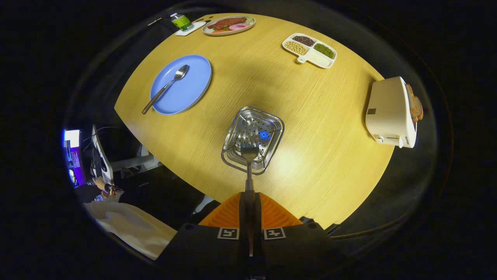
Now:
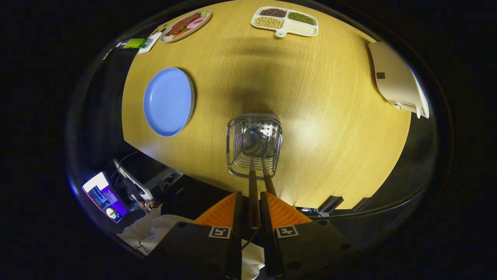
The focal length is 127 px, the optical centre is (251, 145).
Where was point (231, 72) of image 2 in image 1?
[249, 79]
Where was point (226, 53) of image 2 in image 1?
[250, 62]
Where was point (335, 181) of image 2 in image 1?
[310, 202]
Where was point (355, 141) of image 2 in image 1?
[336, 164]
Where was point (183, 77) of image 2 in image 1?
[206, 66]
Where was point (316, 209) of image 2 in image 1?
hidden
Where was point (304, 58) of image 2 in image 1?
[312, 86]
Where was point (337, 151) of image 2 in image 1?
[317, 171]
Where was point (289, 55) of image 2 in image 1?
[300, 79]
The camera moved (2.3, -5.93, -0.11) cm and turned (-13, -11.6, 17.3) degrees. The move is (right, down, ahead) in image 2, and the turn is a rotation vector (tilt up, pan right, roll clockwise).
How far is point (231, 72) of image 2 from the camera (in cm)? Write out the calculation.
In image 1: (249, 79)
Lens distortion: too large to triangulate
Depth ≈ 21.9 cm
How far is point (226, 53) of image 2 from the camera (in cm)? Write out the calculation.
In image 1: (250, 62)
Lens distortion: too large to triangulate
Depth ≈ 20.4 cm
